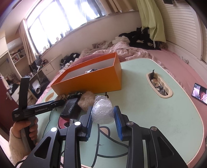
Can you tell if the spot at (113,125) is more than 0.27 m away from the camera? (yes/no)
no

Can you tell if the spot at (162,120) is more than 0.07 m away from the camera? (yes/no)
yes

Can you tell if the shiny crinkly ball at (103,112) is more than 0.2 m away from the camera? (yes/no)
no

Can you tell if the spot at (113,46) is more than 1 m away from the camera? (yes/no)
no

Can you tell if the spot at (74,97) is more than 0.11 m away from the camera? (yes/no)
yes

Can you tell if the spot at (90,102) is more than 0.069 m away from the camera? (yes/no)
yes

